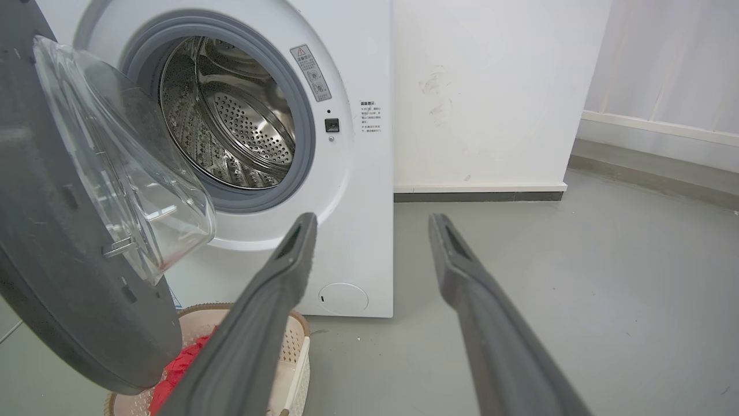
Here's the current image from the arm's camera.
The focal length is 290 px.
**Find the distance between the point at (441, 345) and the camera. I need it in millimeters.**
Estimated at 635 mm.

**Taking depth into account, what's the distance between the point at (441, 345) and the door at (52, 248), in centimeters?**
Around 66.1 cm.

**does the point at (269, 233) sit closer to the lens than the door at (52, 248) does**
No

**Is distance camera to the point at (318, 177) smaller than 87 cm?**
Yes

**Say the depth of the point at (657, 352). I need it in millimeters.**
Roughly 578 mm from the viewpoint.

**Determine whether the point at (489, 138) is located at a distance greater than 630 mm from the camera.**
Yes

